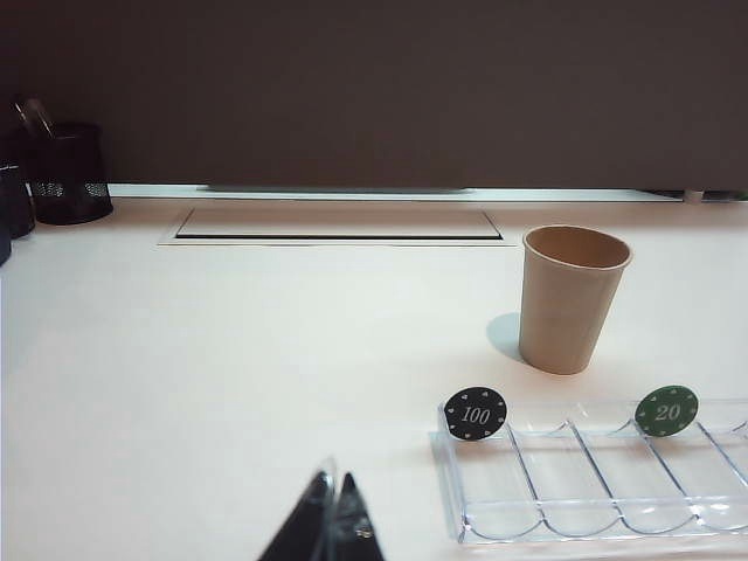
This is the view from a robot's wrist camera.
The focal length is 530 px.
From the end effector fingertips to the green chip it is 0.297 m.
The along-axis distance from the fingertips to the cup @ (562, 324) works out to 0.245 m.
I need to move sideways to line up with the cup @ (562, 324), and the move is 0.131 m to the right.
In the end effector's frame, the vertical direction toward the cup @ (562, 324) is down.
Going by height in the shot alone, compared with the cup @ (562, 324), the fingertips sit lower.
